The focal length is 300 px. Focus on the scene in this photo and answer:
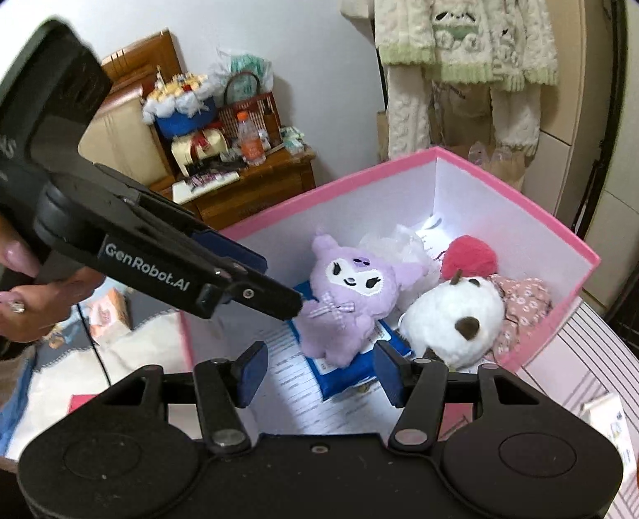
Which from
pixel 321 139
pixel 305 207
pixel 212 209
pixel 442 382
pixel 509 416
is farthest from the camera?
pixel 321 139

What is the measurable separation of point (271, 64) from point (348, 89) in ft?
1.227

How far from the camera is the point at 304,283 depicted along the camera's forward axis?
0.320 meters

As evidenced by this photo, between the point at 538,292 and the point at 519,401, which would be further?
the point at 538,292

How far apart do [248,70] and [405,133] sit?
1.918ft

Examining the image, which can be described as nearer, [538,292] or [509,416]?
[509,416]

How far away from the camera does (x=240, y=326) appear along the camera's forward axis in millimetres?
299

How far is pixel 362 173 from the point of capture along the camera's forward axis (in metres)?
0.280

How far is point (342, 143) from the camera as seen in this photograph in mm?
1341

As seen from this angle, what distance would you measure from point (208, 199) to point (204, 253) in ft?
2.764

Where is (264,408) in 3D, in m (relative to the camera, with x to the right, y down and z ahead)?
(-0.047, 0.127, 0.240)

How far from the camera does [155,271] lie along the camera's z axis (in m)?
0.097

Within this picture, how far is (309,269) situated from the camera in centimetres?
31.7

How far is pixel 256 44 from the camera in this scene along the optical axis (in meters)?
0.952

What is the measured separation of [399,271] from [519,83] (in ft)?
2.703

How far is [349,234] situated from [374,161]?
1267 millimetres

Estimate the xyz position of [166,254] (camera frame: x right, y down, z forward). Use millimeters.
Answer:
(-52, -2, 97)

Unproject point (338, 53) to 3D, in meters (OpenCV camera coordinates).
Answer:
(0.079, -0.859, 1.076)

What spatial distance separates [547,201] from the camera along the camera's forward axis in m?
0.916

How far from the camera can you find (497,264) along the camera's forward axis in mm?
271

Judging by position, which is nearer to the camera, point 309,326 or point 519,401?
point 519,401

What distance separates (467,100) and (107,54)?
1360mm

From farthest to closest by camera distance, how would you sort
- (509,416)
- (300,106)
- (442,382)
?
(300,106) → (442,382) → (509,416)
